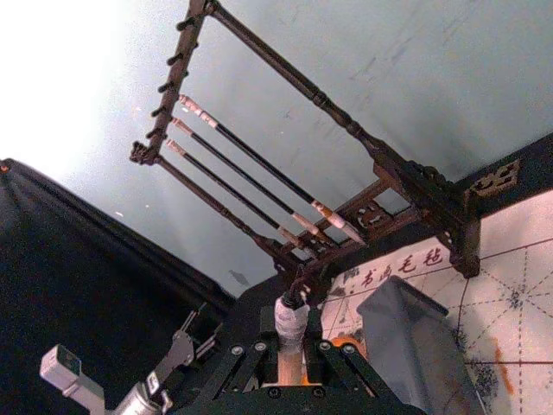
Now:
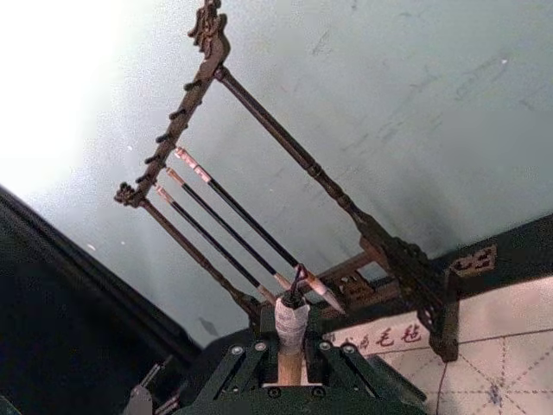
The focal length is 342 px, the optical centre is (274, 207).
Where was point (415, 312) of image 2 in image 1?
[435, 237]
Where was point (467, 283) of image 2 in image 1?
[488, 200]
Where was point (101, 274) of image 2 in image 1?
[133, 238]
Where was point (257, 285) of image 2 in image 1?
[277, 227]
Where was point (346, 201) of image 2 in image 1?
[355, 128]
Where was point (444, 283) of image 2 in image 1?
[464, 203]
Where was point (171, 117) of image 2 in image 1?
[169, 62]
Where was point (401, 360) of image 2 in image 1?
[423, 282]
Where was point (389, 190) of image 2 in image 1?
[402, 116]
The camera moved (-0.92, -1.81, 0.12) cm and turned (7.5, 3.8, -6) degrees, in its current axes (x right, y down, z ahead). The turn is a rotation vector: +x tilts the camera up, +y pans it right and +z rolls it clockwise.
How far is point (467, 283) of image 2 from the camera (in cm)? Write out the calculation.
Same point in image 1: (488, 200)
Lens distortion: small
Corrected for the turn = (488, 200) rotated by (-7.5, -3.8, 6) degrees = (457, 265)
Parallax in y = 265 − 283 = -18 px
Pixels from centre = 265 − 207 = 58 px
Depth = (focal length × move down − pixels from centre × move ahead) ÷ parallax = (342 × (-1.81) − 58 × 0.12) ÷ (-18) = (-619.02 − 6.96) ÷ (-18) = -625.98 ÷ (-18) = 34.8 cm
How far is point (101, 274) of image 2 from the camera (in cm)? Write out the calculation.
Same point in image 1: (133, 238)
Lens distortion: small
Corrected for the turn = (133, 238) rotated by (-7.5, -3.8, 6) degrees = (98, 269)
Parallax in y = 269 − 274 = -5 px, too small to triangulate
Depth ≈ 102.5 cm
